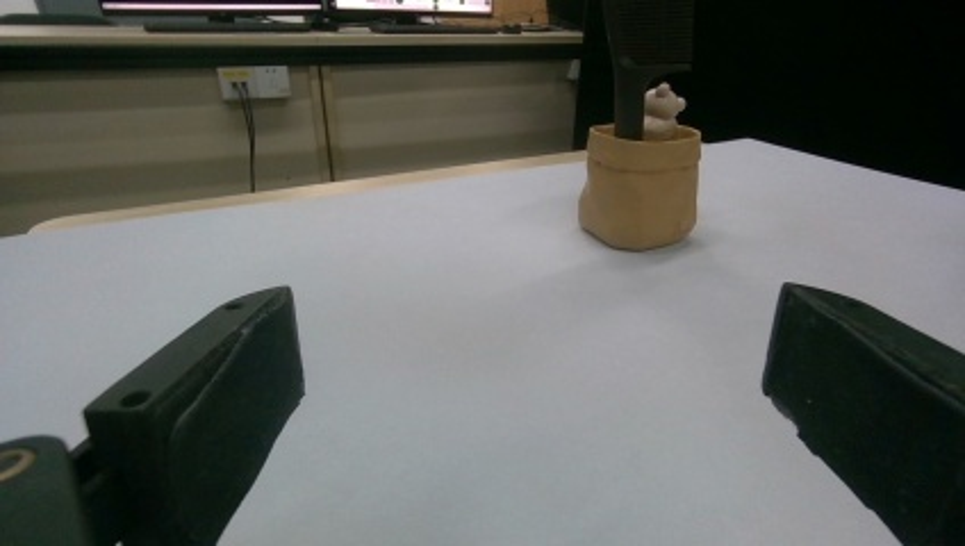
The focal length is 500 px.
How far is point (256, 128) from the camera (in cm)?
133.3
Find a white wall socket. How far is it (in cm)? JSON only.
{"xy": [267, 80], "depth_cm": 128.0}
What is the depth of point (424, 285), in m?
0.30
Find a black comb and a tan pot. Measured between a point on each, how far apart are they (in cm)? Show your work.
Black comb: pixel (638, 58), depth: about 28.8 cm
Tan pot: pixel (638, 199), depth: about 32.8 cm
Difference in the image plane: about 7.8 cm
Depth difference = 32.8 - 28.8 = 4.0 cm
Total distance = sqrt(difference in the image plane^2 + depth difference^2) = sqrt(7.8^2 + 4.0^2) = 8.8 cm
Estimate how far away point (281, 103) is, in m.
1.34
